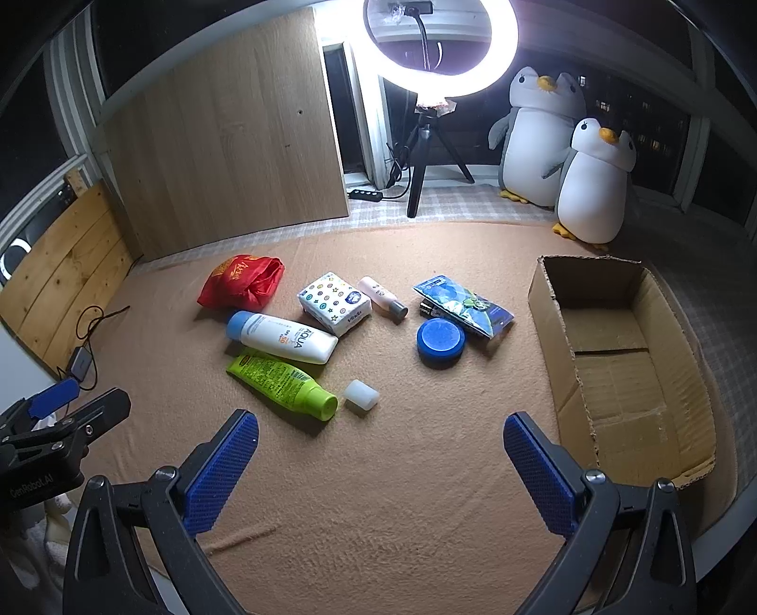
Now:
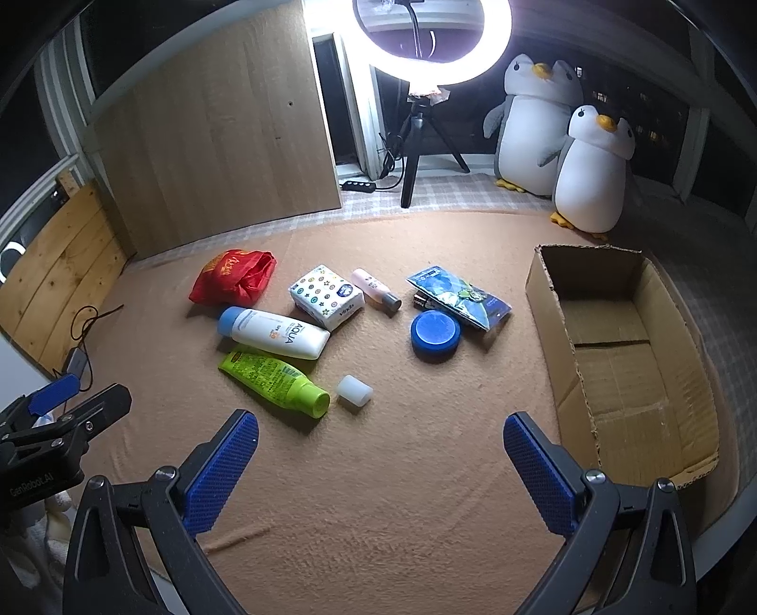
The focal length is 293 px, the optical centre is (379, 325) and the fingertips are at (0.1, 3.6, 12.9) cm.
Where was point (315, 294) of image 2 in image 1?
[324, 301]
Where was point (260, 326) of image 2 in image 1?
[269, 331]
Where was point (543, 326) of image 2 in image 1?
[545, 334]
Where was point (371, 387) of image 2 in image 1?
[377, 392]
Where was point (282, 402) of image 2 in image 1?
[291, 405]
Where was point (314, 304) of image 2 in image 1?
[323, 310]
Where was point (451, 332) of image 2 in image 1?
[455, 339]
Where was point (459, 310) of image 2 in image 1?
[463, 318]
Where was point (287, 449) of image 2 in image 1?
[294, 451]
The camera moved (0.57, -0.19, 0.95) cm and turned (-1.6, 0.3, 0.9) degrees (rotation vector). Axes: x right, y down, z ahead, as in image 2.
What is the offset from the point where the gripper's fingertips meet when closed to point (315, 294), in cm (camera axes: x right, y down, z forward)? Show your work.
In image 1: (324, 301)
Lens distortion: small
Without the rotation = (324, 301) rotated by (1.6, -0.3, -0.9) degrees = (322, 294)
Parallax in x = 322 - 315 = 7 px, too small to triangulate
Depth: about 32.2 cm
Right of the camera = (x - centre x) * depth / focal length = (315 - 379) * 32.2 / 293 = -7.0 cm
Down from the camera = (y - centre y) * depth / focal length = (294 - 325) * 32.2 / 293 = -3.4 cm
From the fingertips = (right, down, depth) - fingertips = (-7.0, -3.4, 32.2) - (0.1, 3.6, 12.9) = (-7.1, -7.0, 19.3) cm
Would closing now pinch that exact spot? no
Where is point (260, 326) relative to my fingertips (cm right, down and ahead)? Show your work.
In image 1: (269, 331)
Lens distortion: small
Without the rotation = (269, 331) rotated by (1.6, -0.3, -0.9) degrees = (267, 325)
Parallax in x = 267 - 260 = 7 px, too small to triangulate
Depth: about 31.0 cm
Right of the camera: about -13.3 cm
Down from the camera: about 0.1 cm
From the fingertips = (right, down, depth) - fingertips = (-13.3, 0.1, 31.0) - (0.1, 3.6, 12.9) = (-13.4, -3.5, 18.1) cm
Would closing now pinch that exact spot? no
